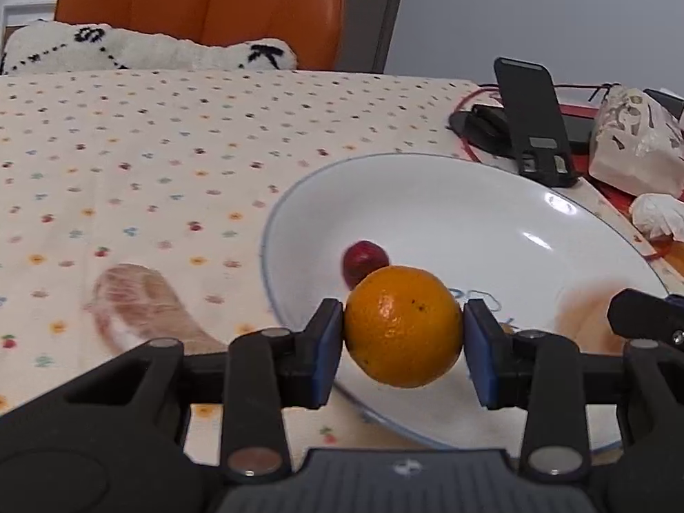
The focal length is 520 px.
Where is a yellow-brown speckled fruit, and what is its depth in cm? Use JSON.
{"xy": [401, 330], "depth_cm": 14.2}
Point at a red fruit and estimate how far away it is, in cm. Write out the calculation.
Position in the image: (363, 256)
Endpoints: (342, 272), (381, 248)
Size in the image = sqrt((381 - 342)**2 + (272 - 248)**2) = 46 px
Physical size ~ 2.2 cm
Distance = focal length * physical size / size in the image = 520 * 2.2 / 46 = 24.9 cm
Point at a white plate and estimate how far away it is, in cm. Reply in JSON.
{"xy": [493, 234], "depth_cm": 30.5}
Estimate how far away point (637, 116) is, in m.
0.44
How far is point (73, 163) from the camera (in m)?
0.29
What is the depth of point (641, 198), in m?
0.38
